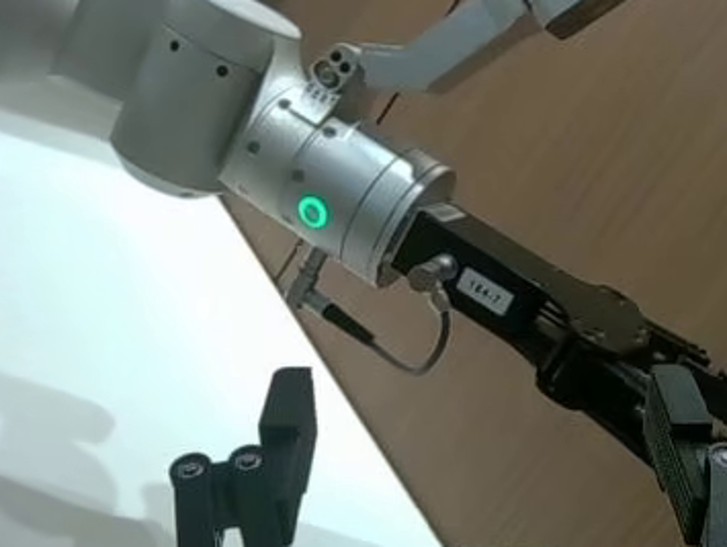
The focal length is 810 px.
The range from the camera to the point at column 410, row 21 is 723 millimeters.
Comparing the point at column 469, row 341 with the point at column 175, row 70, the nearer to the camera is the point at column 175, row 70.
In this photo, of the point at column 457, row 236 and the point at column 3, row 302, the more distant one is the point at column 3, row 302.
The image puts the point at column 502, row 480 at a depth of 561 millimeters.
